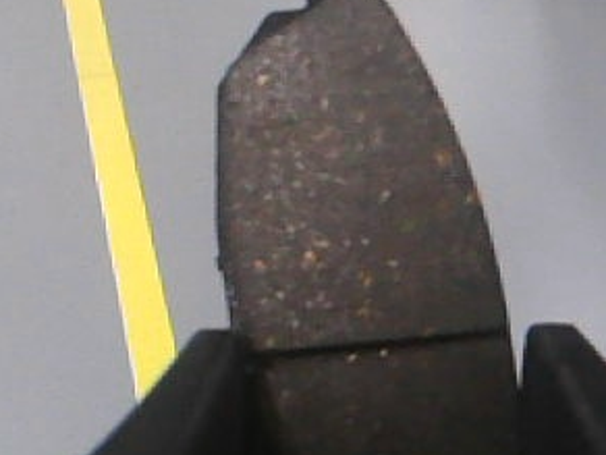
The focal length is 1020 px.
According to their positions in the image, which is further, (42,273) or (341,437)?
(42,273)

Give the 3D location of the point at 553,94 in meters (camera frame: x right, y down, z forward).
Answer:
(0.416, -0.221, 1.670)

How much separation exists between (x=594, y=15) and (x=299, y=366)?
5.977 ft

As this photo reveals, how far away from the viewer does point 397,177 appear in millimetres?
139

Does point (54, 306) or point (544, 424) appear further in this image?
point (54, 306)

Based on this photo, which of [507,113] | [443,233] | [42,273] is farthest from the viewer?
[507,113]

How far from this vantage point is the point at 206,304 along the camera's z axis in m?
1.331

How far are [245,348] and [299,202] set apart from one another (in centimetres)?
2.2

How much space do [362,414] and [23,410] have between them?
1155mm

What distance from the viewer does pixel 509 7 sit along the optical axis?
71.02 inches

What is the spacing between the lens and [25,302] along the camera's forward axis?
4.286 feet

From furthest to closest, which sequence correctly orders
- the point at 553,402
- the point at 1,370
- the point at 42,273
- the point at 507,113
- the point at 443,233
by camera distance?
the point at 507,113
the point at 42,273
the point at 1,370
the point at 443,233
the point at 553,402

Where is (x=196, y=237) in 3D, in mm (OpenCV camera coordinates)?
(-144, 13, 1395)

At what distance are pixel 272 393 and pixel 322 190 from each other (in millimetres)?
29

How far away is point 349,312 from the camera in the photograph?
0.424 ft

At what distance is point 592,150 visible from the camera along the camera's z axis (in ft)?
5.239

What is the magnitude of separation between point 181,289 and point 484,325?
122.8cm

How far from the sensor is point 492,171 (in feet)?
5.044

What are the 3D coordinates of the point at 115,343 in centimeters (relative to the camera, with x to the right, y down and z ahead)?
(-22.7, 13.9, 128.2)

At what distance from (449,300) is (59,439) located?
1133 millimetres

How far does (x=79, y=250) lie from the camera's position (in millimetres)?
1360

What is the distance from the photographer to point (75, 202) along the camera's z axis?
4.622 ft

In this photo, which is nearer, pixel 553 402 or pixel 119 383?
pixel 553 402
